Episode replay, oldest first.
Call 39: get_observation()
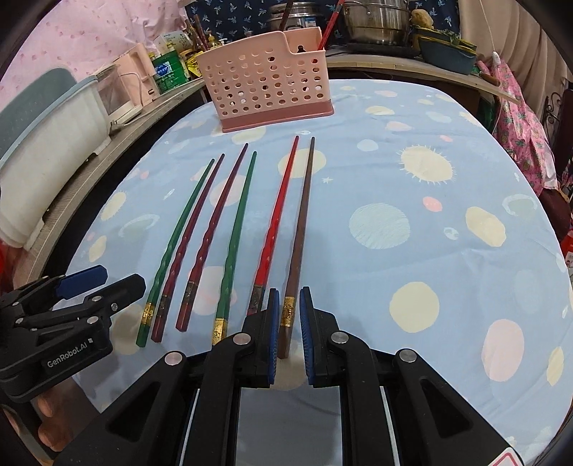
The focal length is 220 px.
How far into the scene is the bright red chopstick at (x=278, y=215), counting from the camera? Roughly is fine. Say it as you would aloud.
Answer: One hundred eighty-nine millimetres
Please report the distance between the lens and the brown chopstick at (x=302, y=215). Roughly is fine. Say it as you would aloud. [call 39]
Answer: One hundred eighty-five millimetres
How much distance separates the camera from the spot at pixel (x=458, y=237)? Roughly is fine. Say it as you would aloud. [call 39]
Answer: One hundred forty millimetres
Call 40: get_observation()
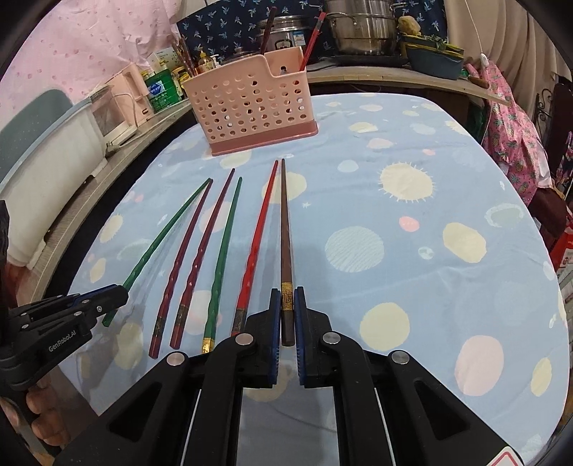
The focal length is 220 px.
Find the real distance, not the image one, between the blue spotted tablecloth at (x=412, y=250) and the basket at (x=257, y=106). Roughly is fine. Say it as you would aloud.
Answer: Two hundred eighty millimetres
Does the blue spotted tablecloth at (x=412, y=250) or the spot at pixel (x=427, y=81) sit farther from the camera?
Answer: The spot at pixel (x=427, y=81)
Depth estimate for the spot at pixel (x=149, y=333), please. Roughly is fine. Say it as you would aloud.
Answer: One hundred sixty-eight millimetres
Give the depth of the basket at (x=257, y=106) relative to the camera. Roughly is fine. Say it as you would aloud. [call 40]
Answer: Two hundred eighty-three millimetres
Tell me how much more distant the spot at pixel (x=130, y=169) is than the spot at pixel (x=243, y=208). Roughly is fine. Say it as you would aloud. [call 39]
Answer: One hundred seventy-three millimetres
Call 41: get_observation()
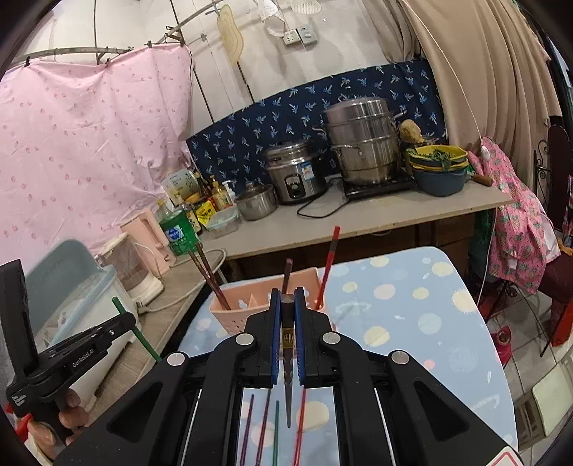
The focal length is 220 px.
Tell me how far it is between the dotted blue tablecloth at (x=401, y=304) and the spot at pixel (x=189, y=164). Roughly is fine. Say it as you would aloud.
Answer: One thousand three hundred forty-seven millimetres
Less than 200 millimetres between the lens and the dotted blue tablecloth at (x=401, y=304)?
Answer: No
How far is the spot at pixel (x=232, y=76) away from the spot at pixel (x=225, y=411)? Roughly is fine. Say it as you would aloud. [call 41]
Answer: One thousand four hundred thirty-eight millimetres
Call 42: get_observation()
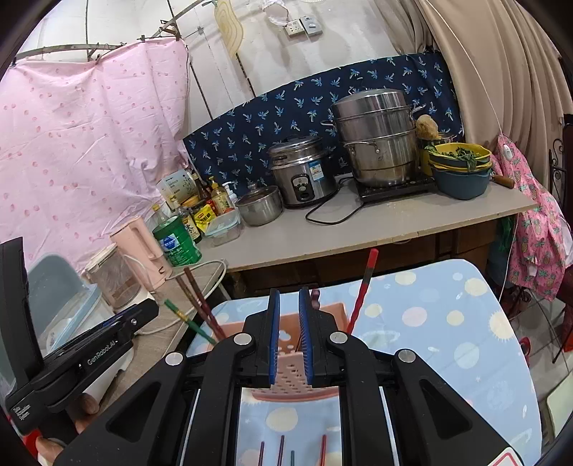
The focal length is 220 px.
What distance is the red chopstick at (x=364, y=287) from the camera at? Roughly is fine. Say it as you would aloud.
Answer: Two hundred thirty-eight millimetres
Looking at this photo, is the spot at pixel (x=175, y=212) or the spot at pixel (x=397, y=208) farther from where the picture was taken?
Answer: The spot at pixel (x=175, y=212)
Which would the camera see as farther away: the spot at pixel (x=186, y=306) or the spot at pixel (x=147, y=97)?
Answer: The spot at pixel (x=147, y=97)
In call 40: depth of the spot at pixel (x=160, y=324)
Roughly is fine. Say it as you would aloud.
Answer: One hundred sixty-nine millimetres
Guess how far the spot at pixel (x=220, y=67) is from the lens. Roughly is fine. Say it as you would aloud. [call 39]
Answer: Two hundred thirty-six millimetres
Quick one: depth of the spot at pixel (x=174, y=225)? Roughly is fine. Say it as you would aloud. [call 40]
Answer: Two hundred fifty-seven millimetres
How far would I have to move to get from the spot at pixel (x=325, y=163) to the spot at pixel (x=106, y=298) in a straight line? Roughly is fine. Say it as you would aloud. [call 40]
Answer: Two hundred seventy-five millimetres
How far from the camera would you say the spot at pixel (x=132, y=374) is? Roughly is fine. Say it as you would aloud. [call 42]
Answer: Three hundred thirty-nine millimetres
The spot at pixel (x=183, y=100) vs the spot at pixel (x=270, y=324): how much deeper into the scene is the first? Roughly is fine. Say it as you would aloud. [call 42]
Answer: Eight hundred ninety-five millimetres
